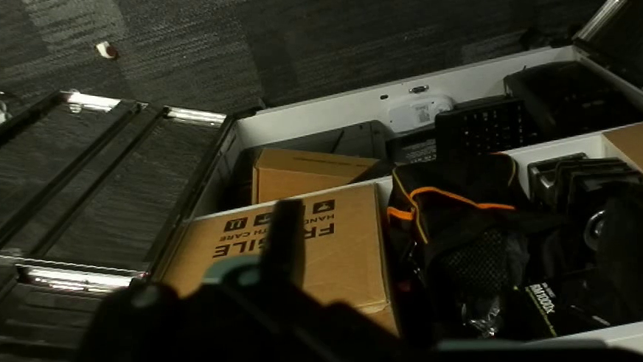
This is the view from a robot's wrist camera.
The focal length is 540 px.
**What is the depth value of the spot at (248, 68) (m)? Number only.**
1.35

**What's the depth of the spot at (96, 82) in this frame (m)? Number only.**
1.39

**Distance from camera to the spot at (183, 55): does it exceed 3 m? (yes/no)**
no

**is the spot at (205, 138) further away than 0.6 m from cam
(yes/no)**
yes

